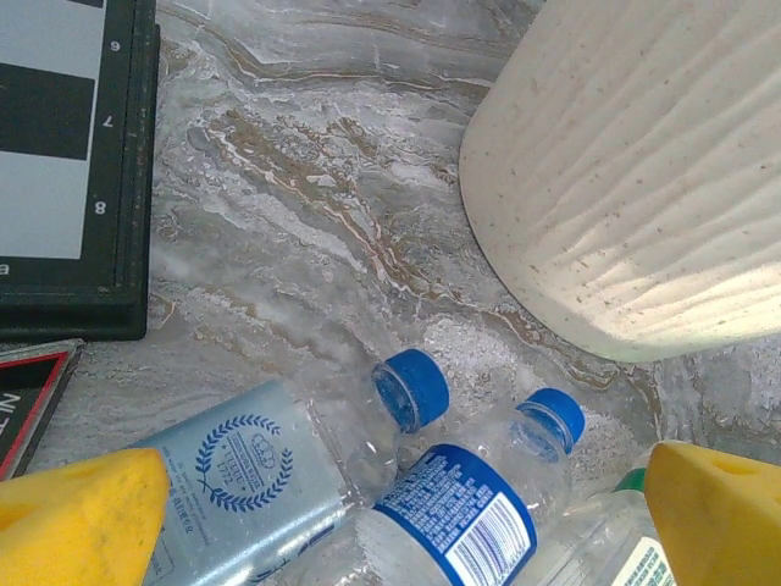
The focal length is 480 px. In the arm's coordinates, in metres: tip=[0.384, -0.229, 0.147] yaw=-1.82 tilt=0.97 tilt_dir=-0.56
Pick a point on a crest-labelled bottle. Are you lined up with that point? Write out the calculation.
Crest-labelled bottle: at (244, 482)
Spot straight below the gripper: (313, 495)
Offset right in the image ≈ -0.022 m
Offset up in the image ≈ 0.003 m
Image right, in the arm's axes = (cos(yaw), sin(yaw)) = (cos(-1.82), sin(-1.82)) = (-0.247, -0.969)
Image up, in the arm's axes = (-sin(yaw), cos(yaw)) = (0.969, -0.247)
Move = offset right × image right + offset up × image up = -0.022 × (-0.247, -0.969) + 0.003 × (0.969, -0.247) = (0.008, 0.021) m
Goal = tip + move = (0.384, -0.229) + (0.008, 0.021) = (0.392, -0.208) m
Distance to move = √(0.008² + 0.021²) = 0.022 m
Lined up (within 0.02 m)? 0.022 ≥ 0.02, so no
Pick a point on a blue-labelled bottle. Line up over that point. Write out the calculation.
Blue-labelled bottle: at (458, 519)
Spot straight below the gripper: (313, 495)
Offset right in the image ≈ 0.051 m
Offset up in the image ≈ -0.007 m
Image right, in the arm's axes = (cos(yaw), sin(yaw)) = (cos(-1.82), sin(-1.82)) = (-0.247, -0.969)
Image up, in the arm's axes = (-sin(yaw), cos(yaw)) = (0.969, -0.247)
Move = offset right × image right + offset up × image up = 0.051 × (-0.247, -0.969) + (-0.007) × (0.969, -0.247) = (-0.019, -0.048) m
Goal = tip + move = (0.384, -0.229) + (-0.019, -0.048) = (0.365, -0.277) m
Distance to move = √((-0.019)² + (-0.048)²) = 0.052 m
Lined up before the move (within 0.02 m)? 0.052 ≥ 0.02, so no
